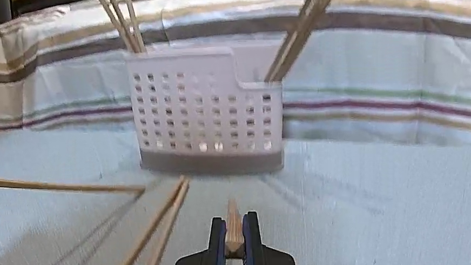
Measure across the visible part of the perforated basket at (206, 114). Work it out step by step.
Actual size: about 18.2 cm
Edge pixels: (133, 113), (281, 105)
Apparent size = sqrt((281 - 133)^2 + (113 - 105)^2) = 148 px
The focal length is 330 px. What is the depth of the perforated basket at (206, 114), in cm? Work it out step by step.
Depth = focal length * actual size / apparent size = 330 * 18.2 / 148 = 40.6 cm
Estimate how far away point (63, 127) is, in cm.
71.2
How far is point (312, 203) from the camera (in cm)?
32.7
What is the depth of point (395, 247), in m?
0.25
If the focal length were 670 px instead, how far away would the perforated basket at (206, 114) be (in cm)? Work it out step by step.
Depth = focal length * actual size / apparent size = 670 * 18.2 / 148 = 82.4 cm
